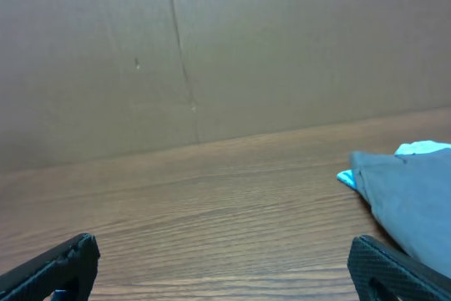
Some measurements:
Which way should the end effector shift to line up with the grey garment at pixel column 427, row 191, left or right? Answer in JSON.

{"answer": "right"}

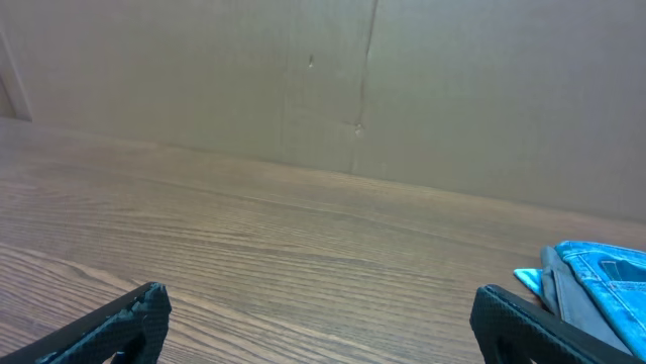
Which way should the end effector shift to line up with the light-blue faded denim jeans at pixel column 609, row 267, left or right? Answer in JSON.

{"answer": "right"}

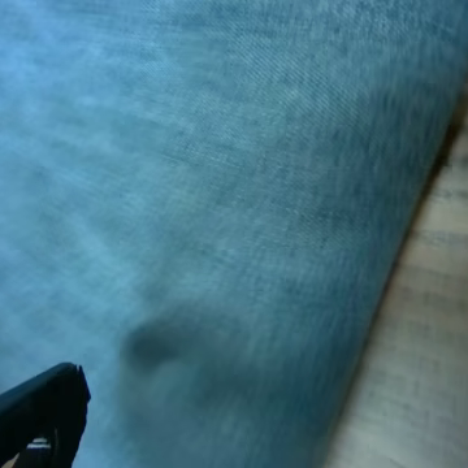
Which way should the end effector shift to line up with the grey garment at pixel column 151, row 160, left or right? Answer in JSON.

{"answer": "left"}

